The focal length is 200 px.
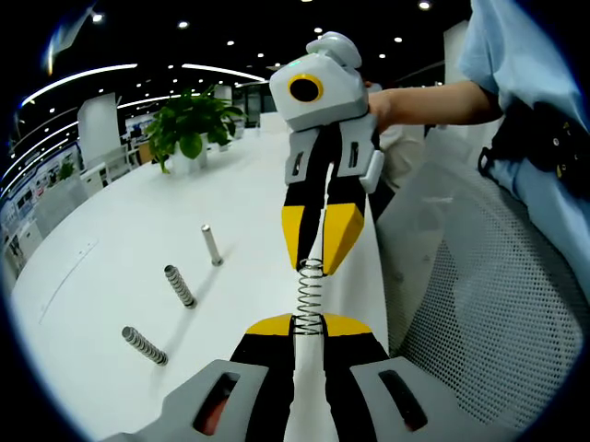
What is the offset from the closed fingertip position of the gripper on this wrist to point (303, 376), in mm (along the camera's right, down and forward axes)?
(-3, 74, 17)

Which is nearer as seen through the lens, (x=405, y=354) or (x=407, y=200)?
(x=405, y=354)

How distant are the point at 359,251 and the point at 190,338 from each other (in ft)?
0.796

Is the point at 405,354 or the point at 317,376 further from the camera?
the point at 405,354

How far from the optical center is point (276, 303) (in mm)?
199

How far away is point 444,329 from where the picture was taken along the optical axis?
0.441 feet

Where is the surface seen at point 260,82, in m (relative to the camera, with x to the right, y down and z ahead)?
(-1.353, -4.487, 4.919)

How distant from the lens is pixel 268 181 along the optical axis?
48.7cm

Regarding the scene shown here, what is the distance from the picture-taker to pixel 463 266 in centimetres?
14.9

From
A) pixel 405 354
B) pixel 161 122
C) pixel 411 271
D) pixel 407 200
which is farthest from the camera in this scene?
pixel 161 122

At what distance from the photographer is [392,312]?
20.3 cm

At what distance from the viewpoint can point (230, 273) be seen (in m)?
0.234

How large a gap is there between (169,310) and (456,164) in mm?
406

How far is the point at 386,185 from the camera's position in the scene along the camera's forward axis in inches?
35.90

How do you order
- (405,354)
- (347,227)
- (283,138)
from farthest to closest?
(283,138)
(405,354)
(347,227)

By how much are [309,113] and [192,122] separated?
0.503 metres

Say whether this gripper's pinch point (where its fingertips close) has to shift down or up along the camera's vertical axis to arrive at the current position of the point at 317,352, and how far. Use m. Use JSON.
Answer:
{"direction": "down", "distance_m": 0.060}

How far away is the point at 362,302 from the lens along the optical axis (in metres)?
0.199

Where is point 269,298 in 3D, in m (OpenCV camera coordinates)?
(-0.037, 0.084, 0.205)

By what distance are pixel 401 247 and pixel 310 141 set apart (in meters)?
0.194

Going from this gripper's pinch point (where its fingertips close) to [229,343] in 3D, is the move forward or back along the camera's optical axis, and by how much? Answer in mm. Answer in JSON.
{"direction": "forward", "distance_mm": 39}

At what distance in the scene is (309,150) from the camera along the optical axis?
0.543ft

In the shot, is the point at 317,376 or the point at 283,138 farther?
the point at 283,138

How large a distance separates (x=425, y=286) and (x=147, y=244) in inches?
17.15

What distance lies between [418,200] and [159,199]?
1.925ft

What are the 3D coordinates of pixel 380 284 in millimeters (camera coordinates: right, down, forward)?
(94, 74, 219)

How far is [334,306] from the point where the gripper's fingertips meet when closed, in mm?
92
